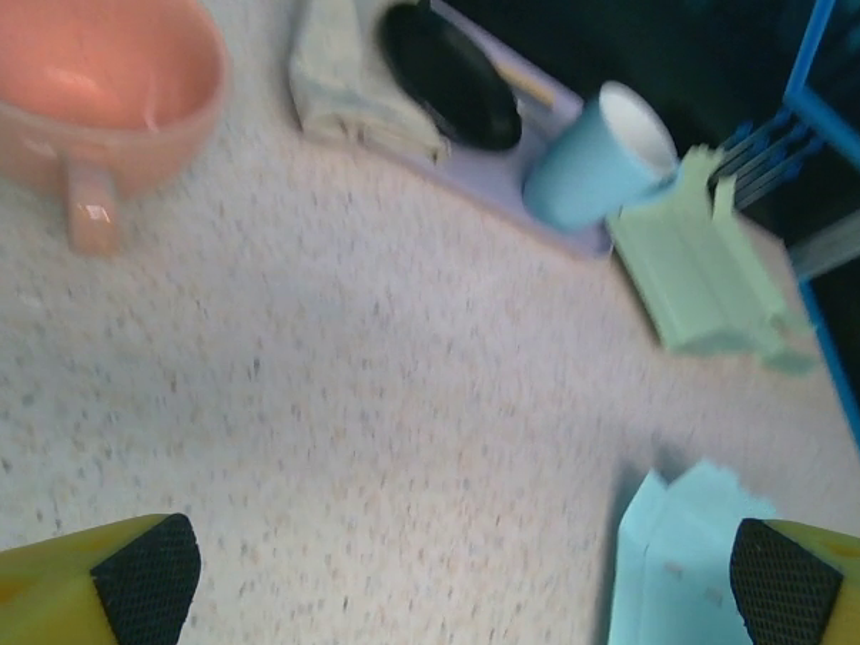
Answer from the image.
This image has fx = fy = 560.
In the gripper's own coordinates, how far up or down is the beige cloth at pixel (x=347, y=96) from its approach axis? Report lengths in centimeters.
5.1 up
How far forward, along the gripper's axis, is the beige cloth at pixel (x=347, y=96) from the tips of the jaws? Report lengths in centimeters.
32.9
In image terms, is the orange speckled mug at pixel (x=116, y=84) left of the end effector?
yep
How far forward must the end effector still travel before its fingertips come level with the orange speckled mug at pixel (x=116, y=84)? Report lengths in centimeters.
22.8
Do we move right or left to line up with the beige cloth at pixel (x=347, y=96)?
left
